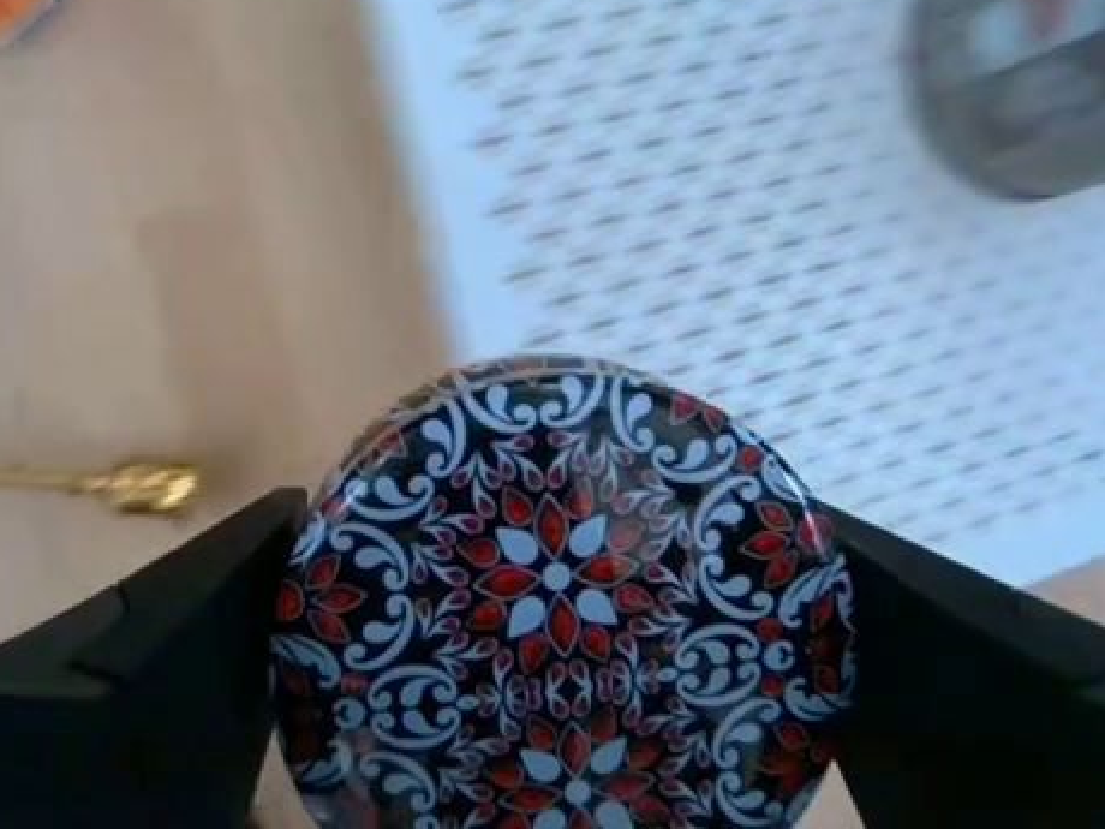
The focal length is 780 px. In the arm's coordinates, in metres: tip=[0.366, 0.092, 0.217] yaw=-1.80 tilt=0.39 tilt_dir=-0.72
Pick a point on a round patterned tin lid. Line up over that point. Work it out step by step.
Round patterned tin lid: at (563, 652)
Spot straight below the gripper: (548, 522)
Offset right in the image ≈ -0.006 m
Offset up in the image ≈ -0.008 m
Image right, in the arm's axes = (cos(yaw), sin(yaw)) = (cos(-1.80), sin(-1.80)) = (-0.227, -0.974)
Image up, in the arm's axes = (-sin(yaw), cos(yaw)) = (0.974, -0.227)
Move = offset right × image right + offset up × image up = -0.006 × (-0.227, -0.974) + (-0.008) × (0.974, -0.227) = (-0.006, 0.008) m
New position = tip + move = (0.366, 0.092) + (-0.006, 0.008) = (0.360, 0.100) m
Length of the move = √((-0.006)² + 0.008²) = 0.010 m
Lined up already (within 0.02 m)? 0.010 < 0.02, so yes
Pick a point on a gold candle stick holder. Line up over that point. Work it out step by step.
Gold candle stick holder: at (147, 484)
Spot straight below the gripper: (548, 522)
Offset right in the image ≈ -0.100 m
Offset up in the image ≈ -0.023 m (measured in the arm's xy plane; from this camera angle, the point appears above the landing spot)
Image right, in the arm's axes = (cos(yaw), sin(yaw)) = (cos(-1.80), sin(-1.80)) = (-0.227, -0.974)
Image up, in the arm's axes = (-sin(yaw), cos(yaw)) = (0.974, -0.227)
Move = offset right × image right + offset up × image up = -0.100 × (-0.227, -0.974) + (-0.023) × (0.974, -0.227) = (0.000, 0.103) m
New position = tip + move = (0.366, 0.092) + (0.000, 0.103) = (0.366, 0.195) m
Length of the move = √(0.000² + 0.103²) = 0.103 m
Lined up already (within 0.02 m)? 0.103 ≥ 0.02, so no
